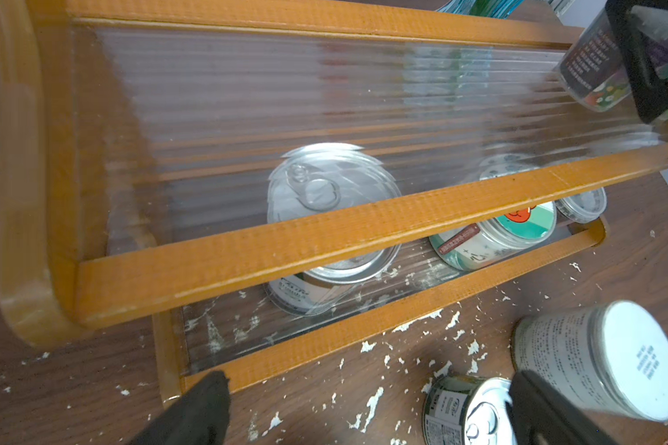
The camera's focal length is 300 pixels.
### Does the tin at (337, 276) appear on the right-hand side relative to the gripper?
no

### What distance along the pointing axis separates the jaws from the tin at (337, 276) (centimeters)?
5.4 centimeters

